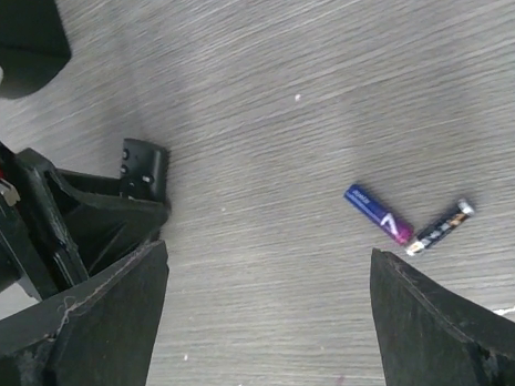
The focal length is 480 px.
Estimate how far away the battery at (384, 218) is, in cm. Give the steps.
Actual size ≈ 4.3 cm
Edges: (349, 189), (409, 239)
Apparent size = √((409 − 349)² + (239 − 189)²) = 78 px
Distance = focal length × actual size / apparent size = 480 × 4.3 / 78 = 26.5 cm
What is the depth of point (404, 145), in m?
0.26
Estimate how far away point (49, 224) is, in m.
0.26
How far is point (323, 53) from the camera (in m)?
0.28
